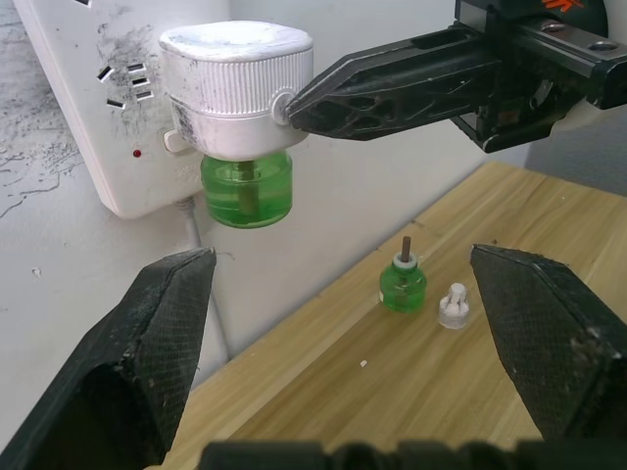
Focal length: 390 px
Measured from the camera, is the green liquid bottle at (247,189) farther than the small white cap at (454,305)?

No.

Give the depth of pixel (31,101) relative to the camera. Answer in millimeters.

From where the picture was taken, pixel (31,101) is about 169 mm away.

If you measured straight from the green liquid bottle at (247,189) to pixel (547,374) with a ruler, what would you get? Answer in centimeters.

The estimated distance from pixel (547,374) to the green liquid bottle at (247,189) is 13.0 cm.

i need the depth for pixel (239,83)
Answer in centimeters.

From the lens, pixel (239,83) is about 13.1 cm away.

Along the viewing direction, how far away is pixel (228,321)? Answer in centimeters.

Pixel (228,321) appears at a camera distance of 32.2 cm.

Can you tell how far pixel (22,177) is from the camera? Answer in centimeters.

From the viewpoint of this photo, pixel (22,177) is 17.9 cm away.

